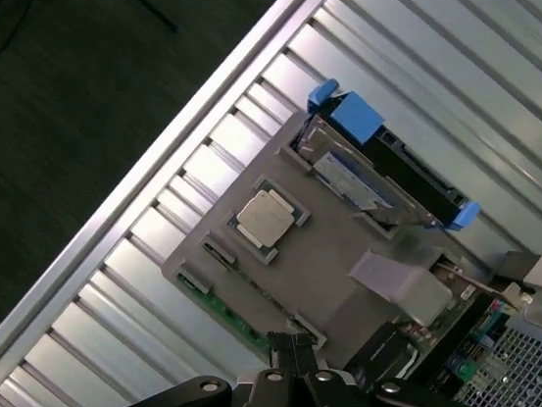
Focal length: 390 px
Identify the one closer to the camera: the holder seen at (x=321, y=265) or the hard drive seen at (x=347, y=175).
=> The hard drive
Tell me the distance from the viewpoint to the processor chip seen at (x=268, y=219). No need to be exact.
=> 36 centimeters
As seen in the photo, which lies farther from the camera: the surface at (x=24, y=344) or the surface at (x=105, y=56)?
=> The surface at (x=105, y=56)
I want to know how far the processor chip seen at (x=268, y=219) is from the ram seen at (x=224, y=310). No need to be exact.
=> 9 centimeters
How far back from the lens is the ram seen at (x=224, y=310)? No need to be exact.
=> 36 centimeters
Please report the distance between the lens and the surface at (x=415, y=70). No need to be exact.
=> 39 centimeters
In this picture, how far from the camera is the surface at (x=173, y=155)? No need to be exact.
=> 38 centimeters
